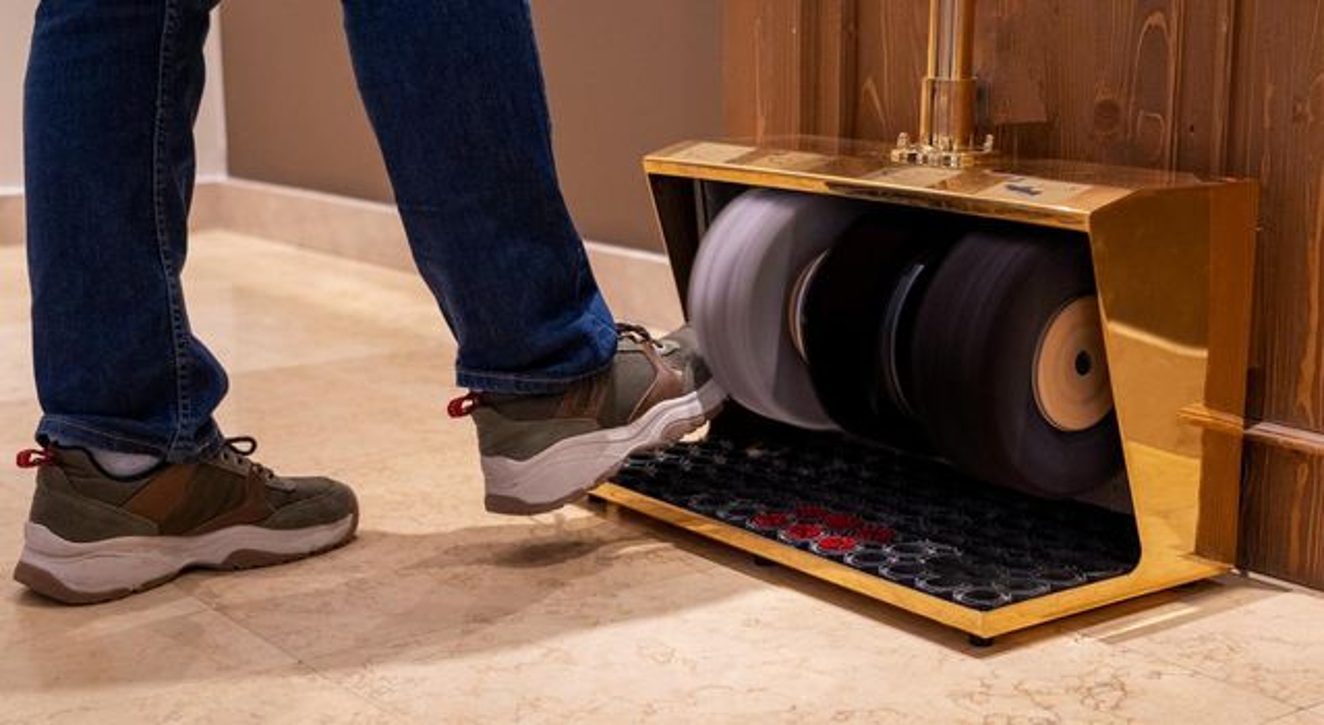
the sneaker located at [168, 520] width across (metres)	0.09
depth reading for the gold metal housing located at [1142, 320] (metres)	2.21
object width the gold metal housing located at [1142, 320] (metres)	0.51
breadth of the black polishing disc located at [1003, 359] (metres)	0.21
